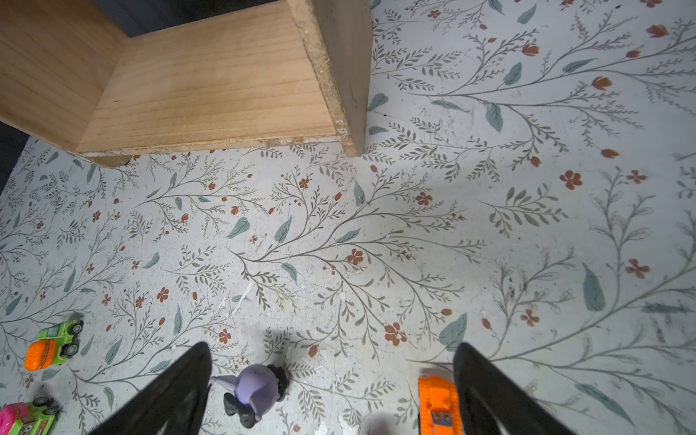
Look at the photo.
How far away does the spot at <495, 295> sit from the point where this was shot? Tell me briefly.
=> Around 8.9 inches.
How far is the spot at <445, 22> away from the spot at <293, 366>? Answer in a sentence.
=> I get 16.5 inches.
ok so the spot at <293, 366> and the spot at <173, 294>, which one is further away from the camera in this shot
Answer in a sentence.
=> The spot at <173, 294> is more distant.
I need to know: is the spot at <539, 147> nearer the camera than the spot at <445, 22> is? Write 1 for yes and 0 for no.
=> 1
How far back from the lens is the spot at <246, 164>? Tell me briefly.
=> Close to 13.0 inches.
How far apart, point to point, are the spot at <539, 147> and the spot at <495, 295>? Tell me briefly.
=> 5.7 inches or so.
